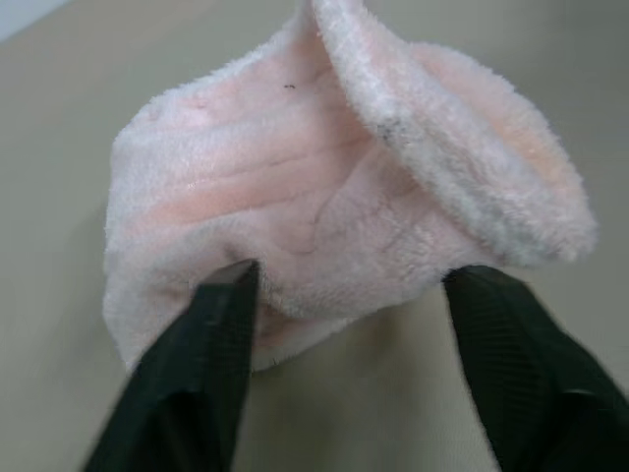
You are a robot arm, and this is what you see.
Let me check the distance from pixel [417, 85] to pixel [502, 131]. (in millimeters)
26 mm
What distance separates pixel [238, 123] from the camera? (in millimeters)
134 mm
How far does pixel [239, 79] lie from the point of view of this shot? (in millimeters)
148 mm
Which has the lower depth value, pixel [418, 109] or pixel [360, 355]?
pixel [418, 109]
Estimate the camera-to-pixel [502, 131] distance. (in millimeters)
93 mm
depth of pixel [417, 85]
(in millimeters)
84 mm
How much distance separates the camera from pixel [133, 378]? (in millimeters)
64 mm
